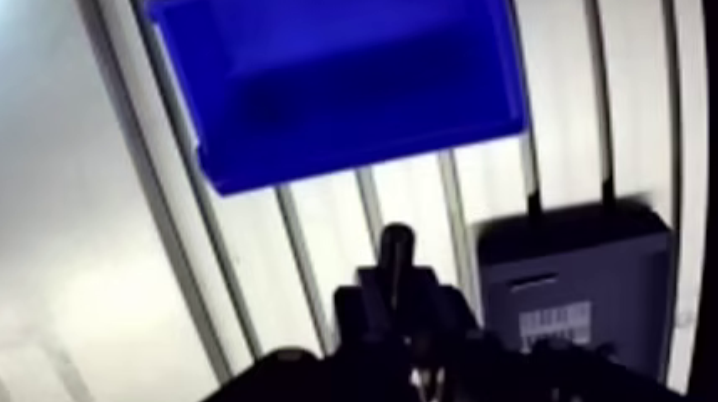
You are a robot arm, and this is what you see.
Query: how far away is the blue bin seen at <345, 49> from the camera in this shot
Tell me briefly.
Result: Roughly 0.346 m.
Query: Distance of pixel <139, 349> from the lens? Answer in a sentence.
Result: It's 0.426 m away.
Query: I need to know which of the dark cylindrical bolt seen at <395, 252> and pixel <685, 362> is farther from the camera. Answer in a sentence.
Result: Pixel <685, 362> is farther.
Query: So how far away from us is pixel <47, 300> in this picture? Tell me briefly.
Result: Roughly 0.410 m from the viewpoint.
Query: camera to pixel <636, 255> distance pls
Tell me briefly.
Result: Looks like 0.398 m.
